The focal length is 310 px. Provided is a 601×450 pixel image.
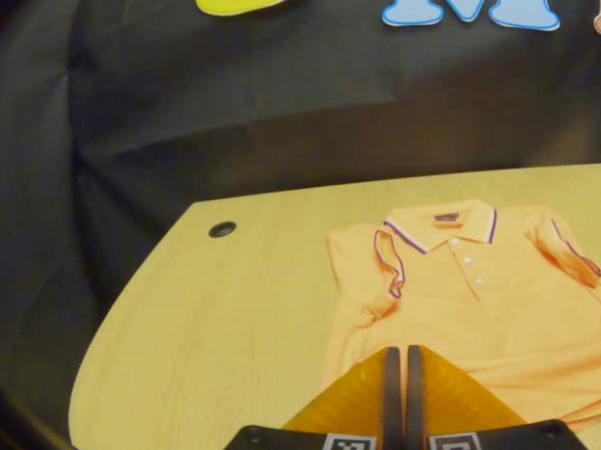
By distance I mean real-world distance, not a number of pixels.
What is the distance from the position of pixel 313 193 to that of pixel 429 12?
0.499 metres

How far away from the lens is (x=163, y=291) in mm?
472

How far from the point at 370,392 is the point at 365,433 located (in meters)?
0.028

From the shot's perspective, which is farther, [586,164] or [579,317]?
[586,164]

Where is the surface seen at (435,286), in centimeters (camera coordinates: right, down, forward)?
(15.6, 8.6, 33.4)

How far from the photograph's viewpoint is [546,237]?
308mm

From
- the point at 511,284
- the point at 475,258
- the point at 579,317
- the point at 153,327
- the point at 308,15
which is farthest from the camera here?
the point at 308,15

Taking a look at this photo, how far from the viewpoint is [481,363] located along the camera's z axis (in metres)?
0.217

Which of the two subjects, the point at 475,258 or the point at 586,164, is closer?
the point at 475,258

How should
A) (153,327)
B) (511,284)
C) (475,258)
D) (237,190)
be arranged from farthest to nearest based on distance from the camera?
(237,190) > (153,327) > (475,258) > (511,284)

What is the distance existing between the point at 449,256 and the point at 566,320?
18.4 centimetres

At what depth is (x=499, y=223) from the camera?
0.396 m

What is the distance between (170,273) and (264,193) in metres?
0.322

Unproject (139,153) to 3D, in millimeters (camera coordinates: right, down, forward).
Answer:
(-457, -203, 744)

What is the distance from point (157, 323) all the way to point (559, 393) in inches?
19.22

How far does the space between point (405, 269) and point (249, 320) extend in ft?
0.709

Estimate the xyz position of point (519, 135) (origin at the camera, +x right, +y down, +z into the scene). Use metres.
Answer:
(0.462, -0.228, 0.520)

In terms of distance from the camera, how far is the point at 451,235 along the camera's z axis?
0.400 m

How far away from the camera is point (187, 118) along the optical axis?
0.669m

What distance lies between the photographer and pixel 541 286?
0.269 m

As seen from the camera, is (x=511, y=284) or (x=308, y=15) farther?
(x=308, y=15)

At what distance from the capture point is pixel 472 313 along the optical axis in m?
0.280

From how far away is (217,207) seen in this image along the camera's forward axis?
710mm
